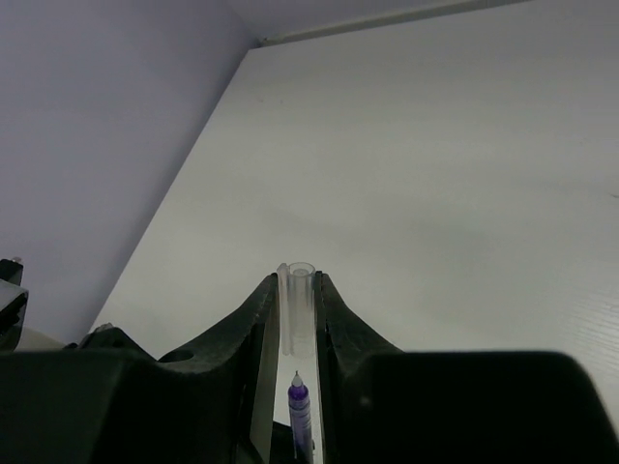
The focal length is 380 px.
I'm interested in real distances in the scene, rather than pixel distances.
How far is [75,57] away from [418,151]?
1.739 ft

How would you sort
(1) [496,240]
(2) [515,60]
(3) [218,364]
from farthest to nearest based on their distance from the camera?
(2) [515,60] > (1) [496,240] > (3) [218,364]

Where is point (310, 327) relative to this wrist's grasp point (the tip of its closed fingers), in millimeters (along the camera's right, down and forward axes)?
(5, 18, 5)

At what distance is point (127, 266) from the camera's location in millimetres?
667

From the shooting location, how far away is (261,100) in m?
0.668

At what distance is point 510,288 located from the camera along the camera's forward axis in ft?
1.037

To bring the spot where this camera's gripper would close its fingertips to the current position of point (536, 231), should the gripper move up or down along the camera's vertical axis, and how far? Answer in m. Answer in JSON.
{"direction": "up", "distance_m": 0.022}

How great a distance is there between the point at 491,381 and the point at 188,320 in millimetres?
528

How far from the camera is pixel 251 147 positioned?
616mm

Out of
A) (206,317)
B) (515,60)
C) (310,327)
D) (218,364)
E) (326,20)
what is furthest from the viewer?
(326,20)

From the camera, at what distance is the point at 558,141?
348mm

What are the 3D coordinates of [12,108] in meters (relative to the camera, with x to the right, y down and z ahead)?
(-0.422, -0.178, 0.532)

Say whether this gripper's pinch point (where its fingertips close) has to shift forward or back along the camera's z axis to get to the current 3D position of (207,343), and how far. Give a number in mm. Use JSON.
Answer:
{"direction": "back", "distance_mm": 66}

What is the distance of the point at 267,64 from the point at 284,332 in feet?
2.192

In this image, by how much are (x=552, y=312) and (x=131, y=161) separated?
65.5cm

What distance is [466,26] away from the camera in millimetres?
478

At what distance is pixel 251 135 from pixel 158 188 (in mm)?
220

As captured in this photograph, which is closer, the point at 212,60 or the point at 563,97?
the point at 563,97

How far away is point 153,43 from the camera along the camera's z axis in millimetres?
653

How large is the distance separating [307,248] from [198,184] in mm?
294

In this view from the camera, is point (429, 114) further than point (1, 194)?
No

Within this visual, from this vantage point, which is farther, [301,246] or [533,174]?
[301,246]

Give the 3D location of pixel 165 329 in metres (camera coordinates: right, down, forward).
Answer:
(-0.205, 0.133, 0.535)

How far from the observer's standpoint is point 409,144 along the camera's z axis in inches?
17.45

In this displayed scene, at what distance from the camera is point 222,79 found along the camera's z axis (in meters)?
0.766

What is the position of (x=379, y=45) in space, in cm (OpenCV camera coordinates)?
(10.0, -27.7, 55.6)

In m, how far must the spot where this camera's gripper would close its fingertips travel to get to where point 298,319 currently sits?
0.016
